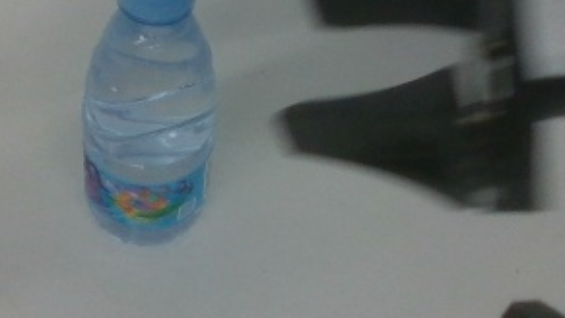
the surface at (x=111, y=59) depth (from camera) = 37.0 centimetres
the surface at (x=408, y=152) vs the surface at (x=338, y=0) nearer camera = The surface at (x=408, y=152)
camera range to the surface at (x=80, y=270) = 45.4 centimetres
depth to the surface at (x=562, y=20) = 28.3 centimetres
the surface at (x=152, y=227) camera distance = 45.0 centimetres
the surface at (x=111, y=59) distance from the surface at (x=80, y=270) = 13.6 centimetres
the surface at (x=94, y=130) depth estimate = 39.9 centimetres
